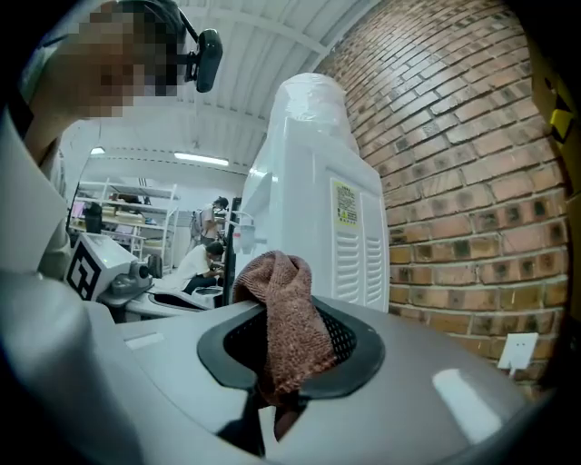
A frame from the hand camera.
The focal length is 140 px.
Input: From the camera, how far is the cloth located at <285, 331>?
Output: 67 mm
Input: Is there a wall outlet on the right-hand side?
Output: Yes, there is a white outlet plate on the wall at the right.
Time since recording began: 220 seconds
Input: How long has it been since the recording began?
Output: It has been 220 seconds since the recording began.
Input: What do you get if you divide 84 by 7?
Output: It's 12.
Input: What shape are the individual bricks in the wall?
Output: The bricks are rectangular.
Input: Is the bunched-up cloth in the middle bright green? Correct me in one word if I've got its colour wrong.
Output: Brown
